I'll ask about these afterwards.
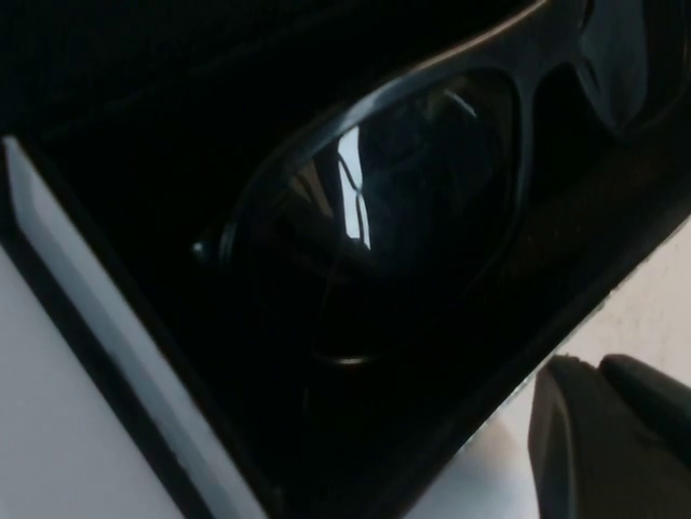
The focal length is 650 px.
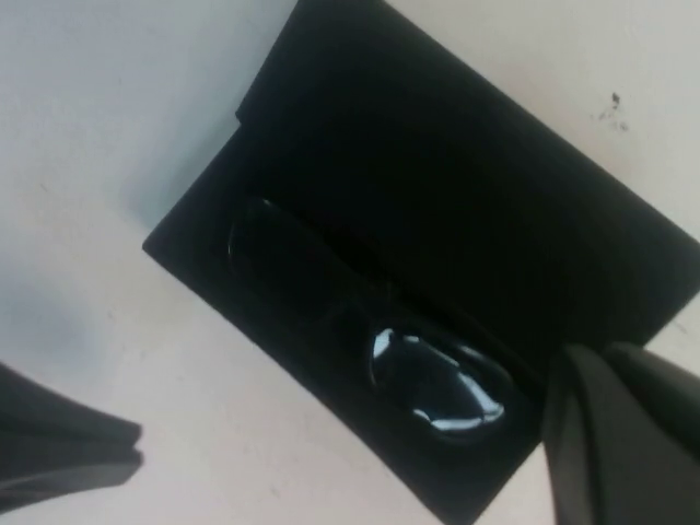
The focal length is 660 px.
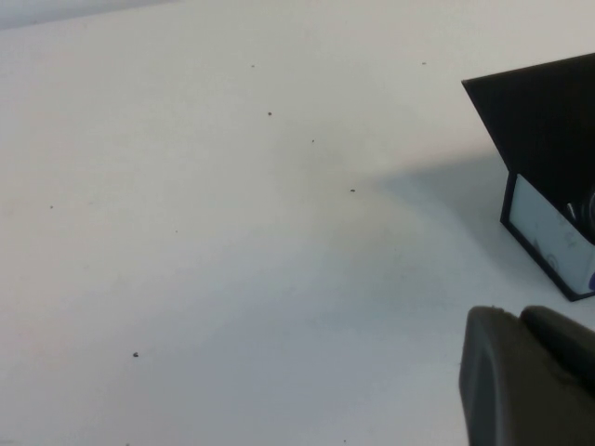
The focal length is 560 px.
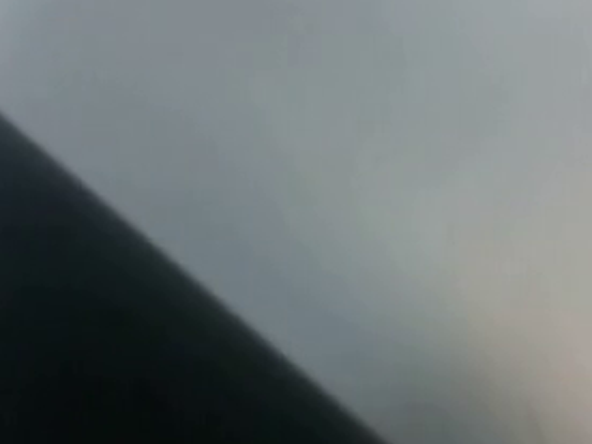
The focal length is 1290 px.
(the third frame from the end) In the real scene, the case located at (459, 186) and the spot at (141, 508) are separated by 19.4 cm, point to point.
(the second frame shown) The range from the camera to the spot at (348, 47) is 23.8 cm.
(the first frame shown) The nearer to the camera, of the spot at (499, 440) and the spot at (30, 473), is the spot at (30, 473).
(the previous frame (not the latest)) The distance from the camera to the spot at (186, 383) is 25.3 cm.
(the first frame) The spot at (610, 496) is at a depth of 7.1 cm.
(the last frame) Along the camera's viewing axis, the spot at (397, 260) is 20.4 cm out.
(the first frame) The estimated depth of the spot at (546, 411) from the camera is 10.6 cm.
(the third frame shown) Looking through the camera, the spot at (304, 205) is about 33.9 cm away.
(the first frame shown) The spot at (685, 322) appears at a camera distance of 15.1 cm.
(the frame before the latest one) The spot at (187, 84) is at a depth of 47.0 cm.
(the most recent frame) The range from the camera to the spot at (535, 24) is 20.5 cm.
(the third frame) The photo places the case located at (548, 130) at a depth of 29.9 cm.
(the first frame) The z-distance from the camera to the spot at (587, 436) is 8.5 cm.
